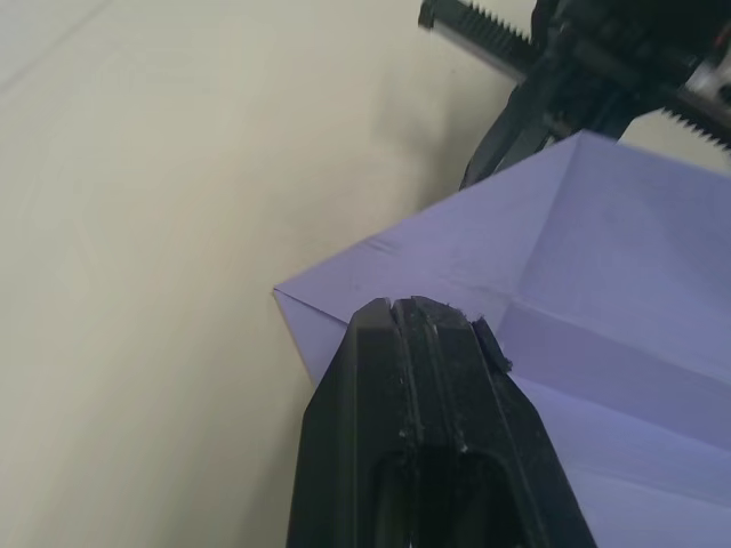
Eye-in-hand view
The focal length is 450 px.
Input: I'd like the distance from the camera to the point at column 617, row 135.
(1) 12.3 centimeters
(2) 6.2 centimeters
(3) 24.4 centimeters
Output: (1)
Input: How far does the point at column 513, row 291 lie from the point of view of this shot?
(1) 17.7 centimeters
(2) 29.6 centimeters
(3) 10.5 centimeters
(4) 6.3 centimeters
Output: (3)
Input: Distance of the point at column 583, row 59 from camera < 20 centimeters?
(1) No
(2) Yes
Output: (2)
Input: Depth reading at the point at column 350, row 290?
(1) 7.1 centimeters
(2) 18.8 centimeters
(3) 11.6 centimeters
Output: (3)
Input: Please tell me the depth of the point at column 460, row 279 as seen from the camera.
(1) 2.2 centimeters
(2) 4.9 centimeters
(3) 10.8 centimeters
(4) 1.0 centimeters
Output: (3)
